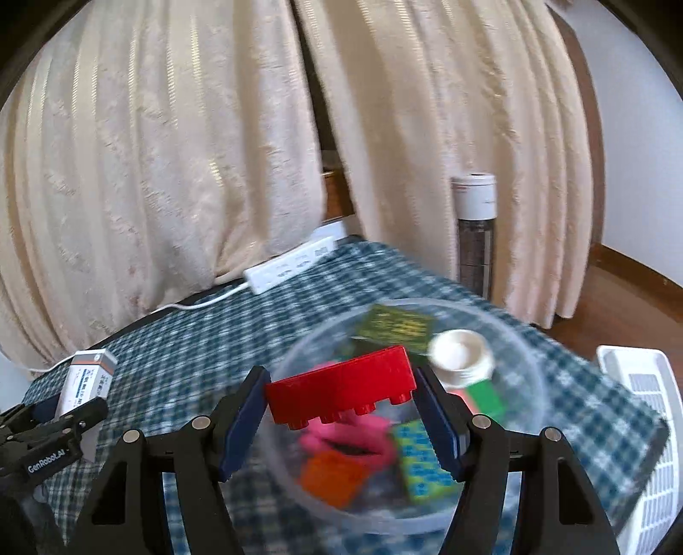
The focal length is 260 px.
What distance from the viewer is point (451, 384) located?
0.197m

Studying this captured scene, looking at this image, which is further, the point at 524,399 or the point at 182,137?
the point at 182,137

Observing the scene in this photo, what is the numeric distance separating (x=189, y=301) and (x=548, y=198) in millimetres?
1224

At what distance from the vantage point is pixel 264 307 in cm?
40.8

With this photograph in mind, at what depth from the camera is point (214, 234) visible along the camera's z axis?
45.3 cm

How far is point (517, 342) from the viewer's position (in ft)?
0.611

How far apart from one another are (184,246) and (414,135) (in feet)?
1.569

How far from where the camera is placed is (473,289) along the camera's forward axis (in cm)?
64.1

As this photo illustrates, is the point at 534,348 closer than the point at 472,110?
Yes

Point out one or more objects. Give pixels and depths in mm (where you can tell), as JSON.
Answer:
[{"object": "red brick", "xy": [342, 391], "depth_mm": 100}, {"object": "clear bowl", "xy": [529, 376]}]

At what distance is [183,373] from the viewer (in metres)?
0.301

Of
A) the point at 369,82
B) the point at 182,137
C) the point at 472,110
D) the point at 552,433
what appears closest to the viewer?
the point at 552,433

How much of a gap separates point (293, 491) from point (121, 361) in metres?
0.460

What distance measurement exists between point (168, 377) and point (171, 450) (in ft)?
1.018

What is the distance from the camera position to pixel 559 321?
108.8 centimetres

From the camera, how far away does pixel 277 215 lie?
0.406 meters

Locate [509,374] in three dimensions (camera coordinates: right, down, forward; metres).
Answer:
(0.149, 0.066, 0.195)

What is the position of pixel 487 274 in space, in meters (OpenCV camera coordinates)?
(0.385, -0.070, 0.630)
